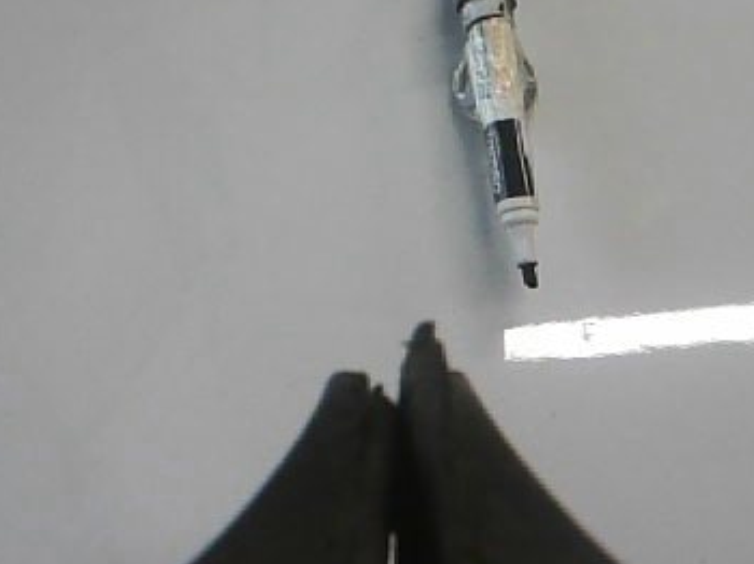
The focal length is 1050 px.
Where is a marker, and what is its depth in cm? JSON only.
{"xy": [492, 93], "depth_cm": 36.9}
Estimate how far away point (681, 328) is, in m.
0.37
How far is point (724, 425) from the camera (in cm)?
36.3
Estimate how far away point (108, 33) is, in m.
0.41
